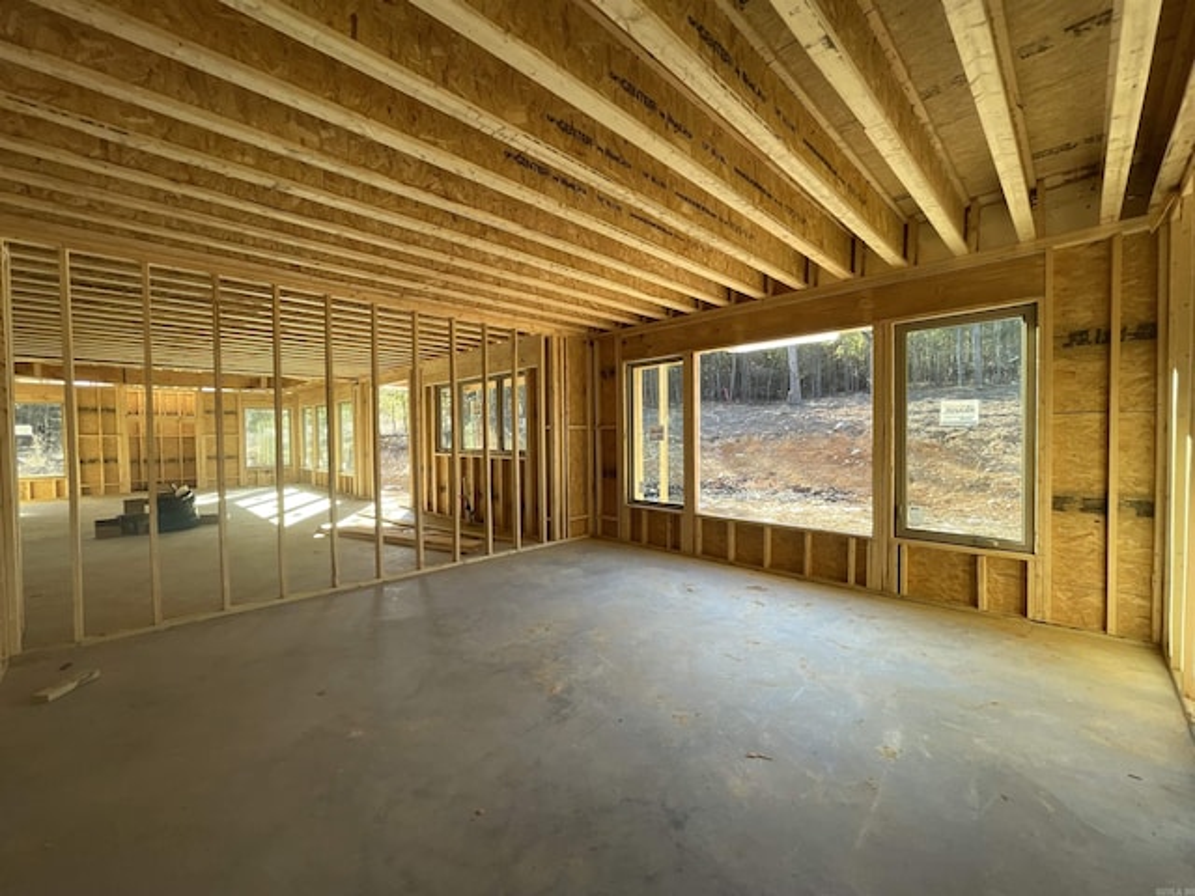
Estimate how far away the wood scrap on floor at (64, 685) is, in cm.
279.9
